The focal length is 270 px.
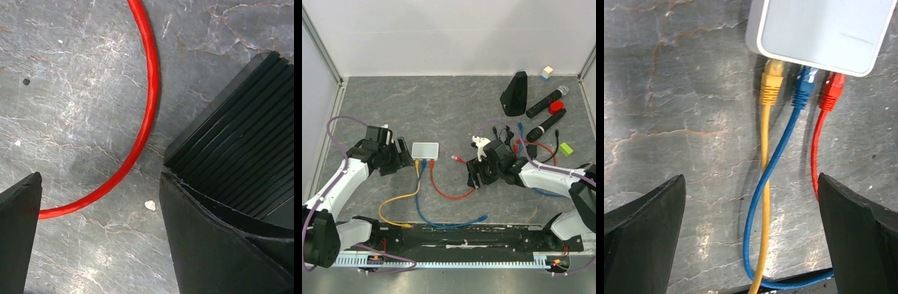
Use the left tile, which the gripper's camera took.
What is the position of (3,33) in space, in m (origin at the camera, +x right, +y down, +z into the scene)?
(-0.090, -0.072, 0.153)

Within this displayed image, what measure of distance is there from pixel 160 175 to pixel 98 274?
0.093 meters

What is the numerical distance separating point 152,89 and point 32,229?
9.5cm

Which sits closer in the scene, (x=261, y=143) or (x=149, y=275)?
(x=261, y=143)

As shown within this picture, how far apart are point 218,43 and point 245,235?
0.103m

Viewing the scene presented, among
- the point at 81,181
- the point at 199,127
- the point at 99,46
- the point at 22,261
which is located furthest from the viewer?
the point at 81,181

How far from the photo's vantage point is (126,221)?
6.77 inches

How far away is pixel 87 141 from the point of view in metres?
0.162

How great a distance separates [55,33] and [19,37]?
0.025 meters

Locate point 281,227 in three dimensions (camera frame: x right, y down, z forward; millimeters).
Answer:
(37, 23, 80)

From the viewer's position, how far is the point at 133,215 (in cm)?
17.0

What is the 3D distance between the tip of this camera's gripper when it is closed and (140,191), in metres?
0.030

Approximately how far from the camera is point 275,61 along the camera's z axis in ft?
0.377

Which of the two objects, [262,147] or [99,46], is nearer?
[262,147]

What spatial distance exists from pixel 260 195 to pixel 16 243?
108 millimetres

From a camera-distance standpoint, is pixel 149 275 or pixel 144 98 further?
pixel 149 275

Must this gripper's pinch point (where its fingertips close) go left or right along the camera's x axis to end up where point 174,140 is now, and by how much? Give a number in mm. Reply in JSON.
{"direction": "right", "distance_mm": 41}

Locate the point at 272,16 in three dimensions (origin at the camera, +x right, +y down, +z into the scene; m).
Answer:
(0.057, -0.061, 0.134)

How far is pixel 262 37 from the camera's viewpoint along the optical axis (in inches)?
5.36

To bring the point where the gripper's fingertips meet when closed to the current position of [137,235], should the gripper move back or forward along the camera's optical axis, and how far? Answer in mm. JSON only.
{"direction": "forward", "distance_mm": 26}

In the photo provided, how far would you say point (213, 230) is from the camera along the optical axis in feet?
0.263

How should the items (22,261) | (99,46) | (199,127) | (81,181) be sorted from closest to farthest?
1. (22,261)
2. (199,127)
3. (99,46)
4. (81,181)

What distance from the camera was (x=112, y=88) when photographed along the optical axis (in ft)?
0.498

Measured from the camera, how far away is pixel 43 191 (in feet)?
0.579

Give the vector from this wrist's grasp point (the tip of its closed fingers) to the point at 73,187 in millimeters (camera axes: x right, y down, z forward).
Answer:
(-23, 10, 25)

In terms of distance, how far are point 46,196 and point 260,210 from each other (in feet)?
0.426

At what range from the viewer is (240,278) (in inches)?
2.64
